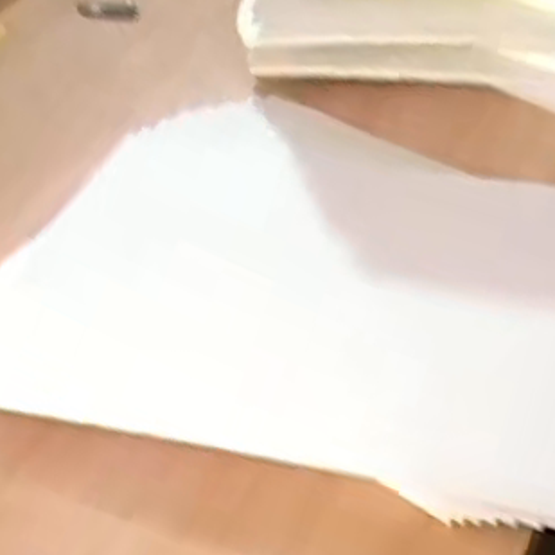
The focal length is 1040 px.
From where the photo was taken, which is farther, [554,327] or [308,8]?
[308,8]

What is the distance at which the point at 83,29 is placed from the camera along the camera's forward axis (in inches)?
46.08

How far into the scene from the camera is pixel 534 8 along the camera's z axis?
0.87 meters

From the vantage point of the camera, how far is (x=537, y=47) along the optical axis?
894 millimetres

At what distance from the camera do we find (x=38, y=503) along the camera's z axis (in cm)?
61.9

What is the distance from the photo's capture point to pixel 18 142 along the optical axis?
1.00 meters

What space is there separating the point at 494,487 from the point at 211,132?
38.0 cm

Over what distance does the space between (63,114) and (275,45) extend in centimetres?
22.8

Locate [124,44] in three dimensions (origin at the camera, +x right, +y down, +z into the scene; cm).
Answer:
(-16.6, -25.3, 114.9)

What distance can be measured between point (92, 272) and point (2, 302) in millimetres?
74

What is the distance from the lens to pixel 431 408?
0.73m

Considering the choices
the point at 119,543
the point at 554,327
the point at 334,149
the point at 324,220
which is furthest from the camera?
the point at 334,149

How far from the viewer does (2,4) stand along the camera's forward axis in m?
1.23

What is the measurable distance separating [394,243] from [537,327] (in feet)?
0.39

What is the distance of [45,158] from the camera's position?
982 millimetres

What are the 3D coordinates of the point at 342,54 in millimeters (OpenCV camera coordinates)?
(59, -201, 956)

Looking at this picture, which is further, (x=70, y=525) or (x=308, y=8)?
(x=308, y=8)

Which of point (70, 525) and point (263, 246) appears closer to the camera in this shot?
point (70, 525)

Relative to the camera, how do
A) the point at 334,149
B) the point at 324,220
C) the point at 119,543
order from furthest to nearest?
the point at 334,149 > the point at 324,220 > the point at 119,543

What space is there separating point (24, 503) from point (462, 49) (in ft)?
1.80

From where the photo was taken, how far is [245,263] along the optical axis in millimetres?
807

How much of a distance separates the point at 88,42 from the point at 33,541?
0.69m

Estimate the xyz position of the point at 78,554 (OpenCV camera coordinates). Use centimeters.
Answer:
(-11.7, 16.2, 60.2)
